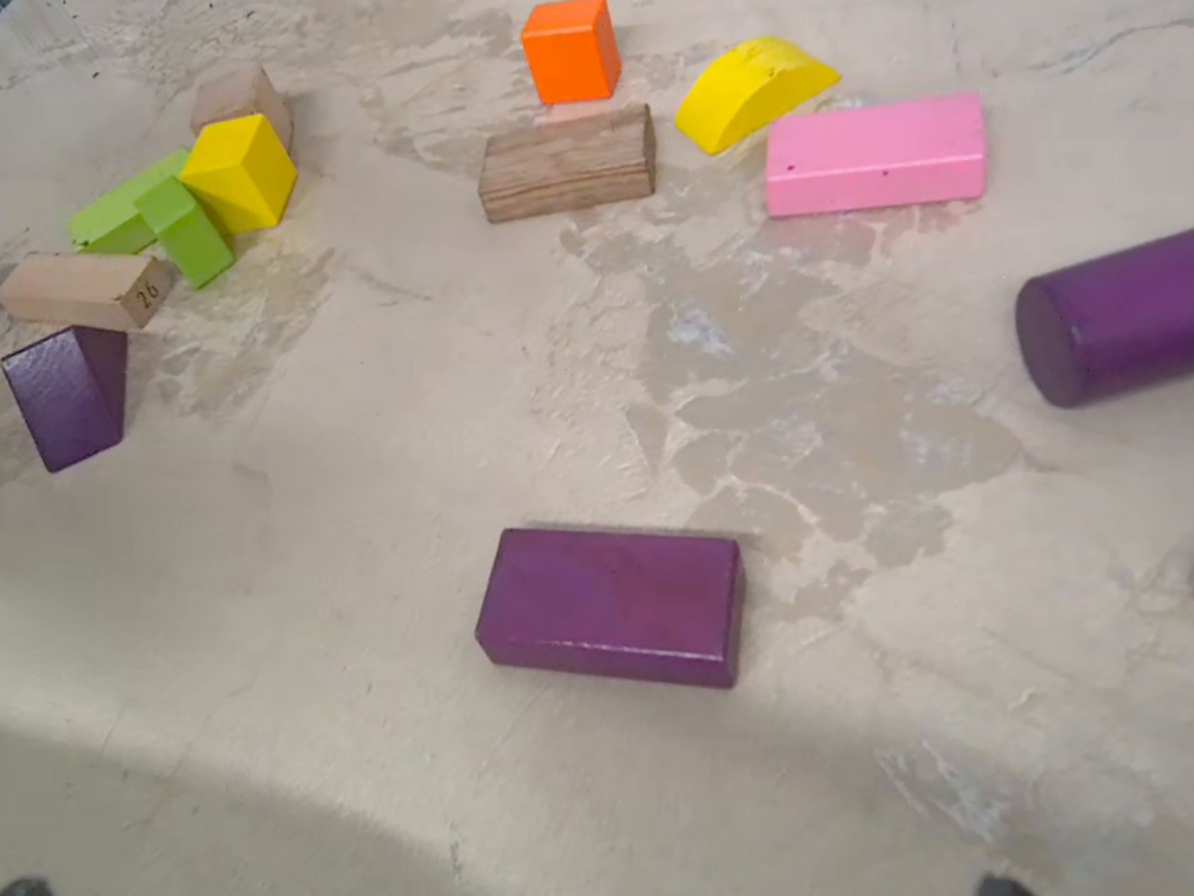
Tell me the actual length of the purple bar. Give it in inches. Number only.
2.4
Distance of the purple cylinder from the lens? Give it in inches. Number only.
7.8
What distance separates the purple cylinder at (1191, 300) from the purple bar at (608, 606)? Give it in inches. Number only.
5.6
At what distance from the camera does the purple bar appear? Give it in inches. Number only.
8.3
